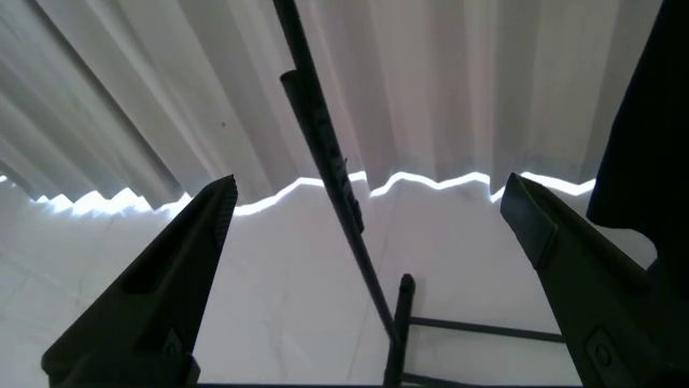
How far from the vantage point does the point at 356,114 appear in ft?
3.470

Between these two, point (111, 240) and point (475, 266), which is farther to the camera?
point (111, 240)

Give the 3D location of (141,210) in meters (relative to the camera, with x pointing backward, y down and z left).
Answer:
(-1.470, 0.066, 0.839)

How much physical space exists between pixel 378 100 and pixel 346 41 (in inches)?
7.68

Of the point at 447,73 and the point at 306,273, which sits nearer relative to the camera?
the point at 447,73

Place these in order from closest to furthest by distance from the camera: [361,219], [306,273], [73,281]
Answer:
[361,219], [306,273], [73,281]

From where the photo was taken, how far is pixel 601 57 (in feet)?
2.576

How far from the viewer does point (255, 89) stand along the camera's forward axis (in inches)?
42.18

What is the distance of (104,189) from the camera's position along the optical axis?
150.3 cm

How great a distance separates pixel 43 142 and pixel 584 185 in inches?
73.67

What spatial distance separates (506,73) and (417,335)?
2.267ft

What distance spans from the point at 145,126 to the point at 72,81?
236mm

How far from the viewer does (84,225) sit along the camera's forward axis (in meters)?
1.516

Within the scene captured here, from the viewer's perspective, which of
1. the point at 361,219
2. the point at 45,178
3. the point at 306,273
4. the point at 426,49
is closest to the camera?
the point at 361,219

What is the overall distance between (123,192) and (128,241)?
11.79 inches

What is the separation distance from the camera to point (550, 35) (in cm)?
79.2

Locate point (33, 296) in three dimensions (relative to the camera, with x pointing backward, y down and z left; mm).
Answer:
(-1314, 385, 1158)

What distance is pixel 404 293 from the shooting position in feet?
3.057

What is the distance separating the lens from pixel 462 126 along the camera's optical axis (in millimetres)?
1020

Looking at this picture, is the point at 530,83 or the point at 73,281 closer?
the point at 530,83

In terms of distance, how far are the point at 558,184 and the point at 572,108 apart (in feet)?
0.832

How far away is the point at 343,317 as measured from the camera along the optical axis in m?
0.949

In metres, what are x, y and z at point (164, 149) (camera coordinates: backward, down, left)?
(-1.215, -0.158, 0.614)
